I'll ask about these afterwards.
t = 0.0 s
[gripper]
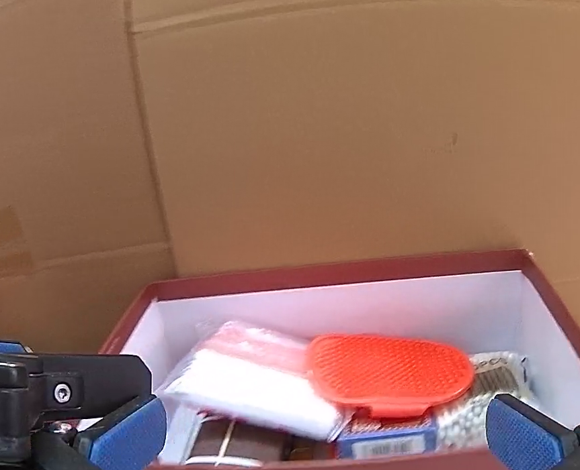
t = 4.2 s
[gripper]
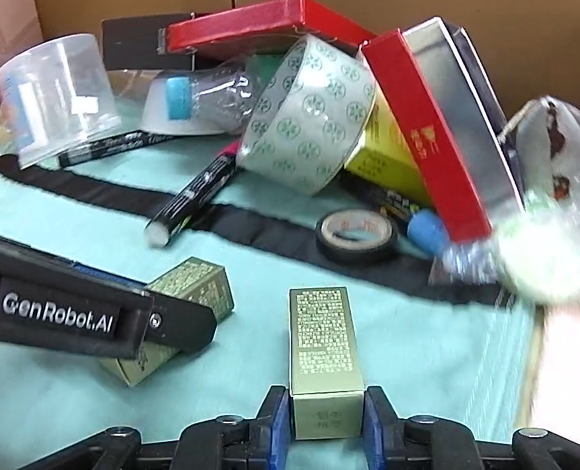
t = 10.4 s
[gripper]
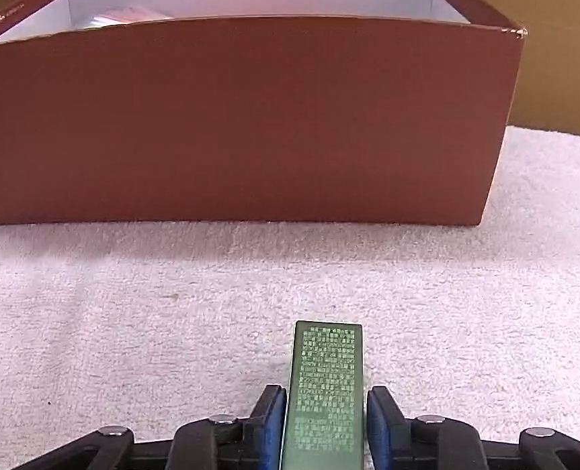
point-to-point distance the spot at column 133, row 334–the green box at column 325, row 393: 10 cm
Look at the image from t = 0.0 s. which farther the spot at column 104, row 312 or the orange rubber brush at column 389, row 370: The spot at column 104, row 312
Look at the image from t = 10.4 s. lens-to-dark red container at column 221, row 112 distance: 21 cm
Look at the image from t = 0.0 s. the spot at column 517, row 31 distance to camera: 29 cm
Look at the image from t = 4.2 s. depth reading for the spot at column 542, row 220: 20 cm
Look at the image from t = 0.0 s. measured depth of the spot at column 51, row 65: 32 cm
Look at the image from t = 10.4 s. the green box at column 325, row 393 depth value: 12 cm
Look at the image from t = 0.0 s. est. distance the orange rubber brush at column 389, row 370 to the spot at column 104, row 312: 22 cm
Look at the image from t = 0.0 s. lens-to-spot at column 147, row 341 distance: 34 cm
